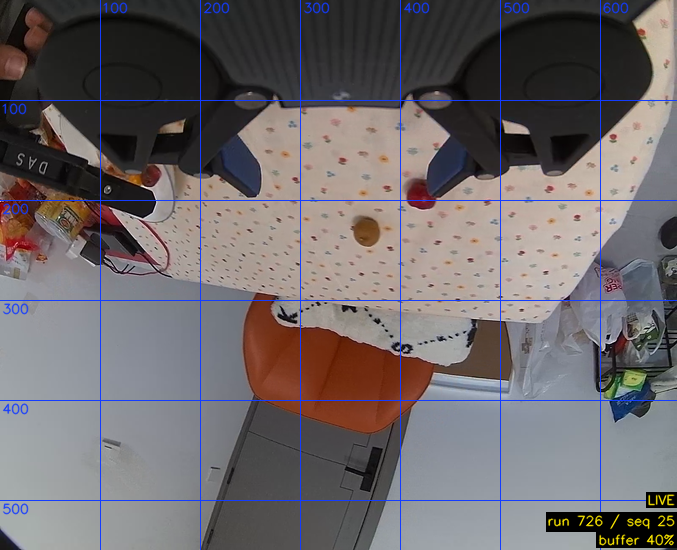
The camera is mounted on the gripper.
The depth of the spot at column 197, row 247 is 47 cm.
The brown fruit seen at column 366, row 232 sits 30 cm from the camera.
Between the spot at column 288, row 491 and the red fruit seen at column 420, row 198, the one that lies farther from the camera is the spot at column 288, row 491.
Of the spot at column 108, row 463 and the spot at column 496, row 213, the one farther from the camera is the spot at column 108, row 463.
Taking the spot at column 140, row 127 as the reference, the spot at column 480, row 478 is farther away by 107 cm.
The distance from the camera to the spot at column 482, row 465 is 116 cm.
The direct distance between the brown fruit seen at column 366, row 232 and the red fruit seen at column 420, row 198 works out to 7 cm.
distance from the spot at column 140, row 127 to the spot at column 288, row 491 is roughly 175 cm
